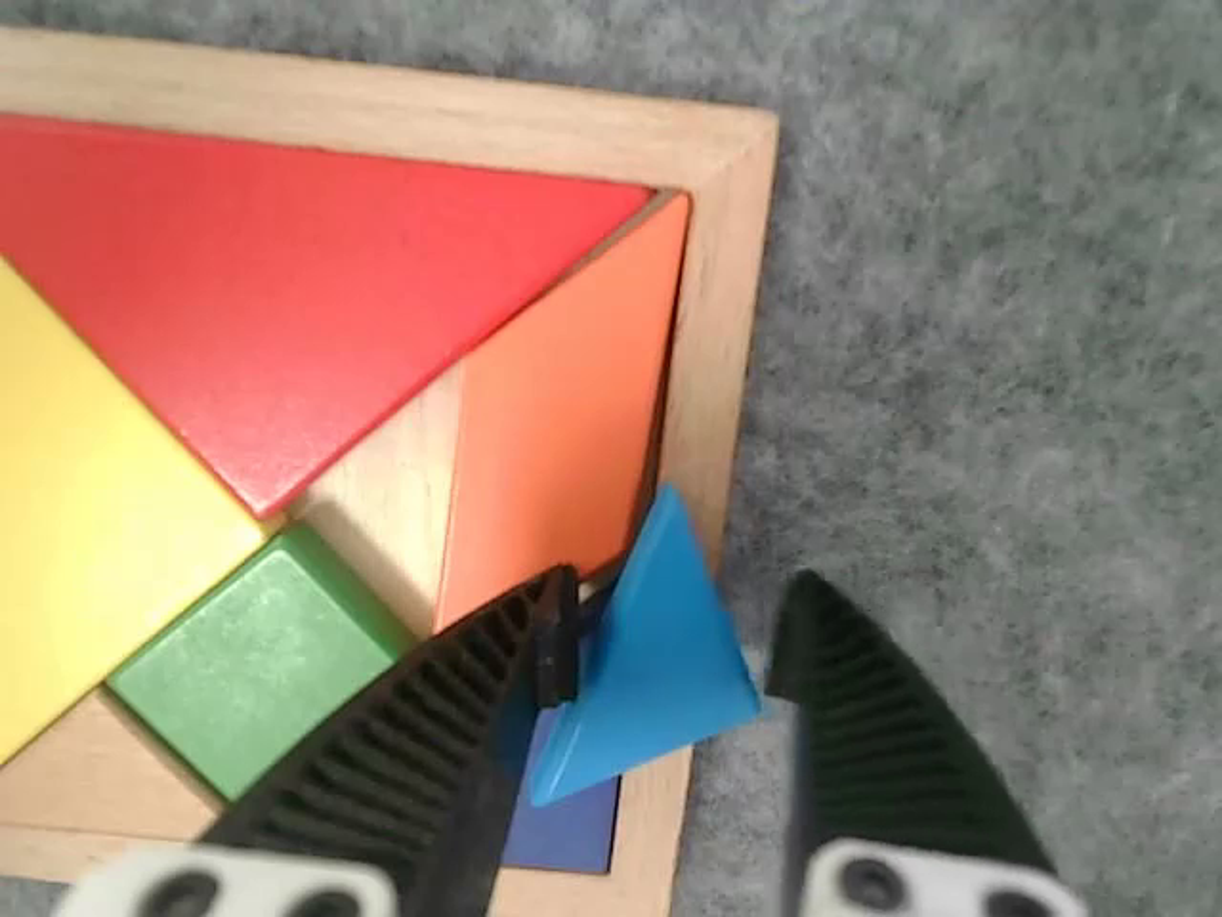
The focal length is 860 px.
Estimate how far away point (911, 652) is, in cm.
13.0
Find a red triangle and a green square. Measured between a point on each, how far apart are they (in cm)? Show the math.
Red triangle: pixel (327, 287), depth ≈ 11.1 cm
Green square: pixel (258, 677), depth ≈ 12.3 cm
Difference across the image ≈ 5.5 cm
Depth difference = 12.3 - 11.1 = 1.2 cm
Distance = √(difference across the image² + depth difference²) = √(5.5² + 1.2²) = 5.6 cm
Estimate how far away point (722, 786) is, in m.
0.137
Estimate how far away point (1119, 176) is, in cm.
11.4
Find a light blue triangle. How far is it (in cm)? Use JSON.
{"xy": [659, 652], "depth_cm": 11.1}
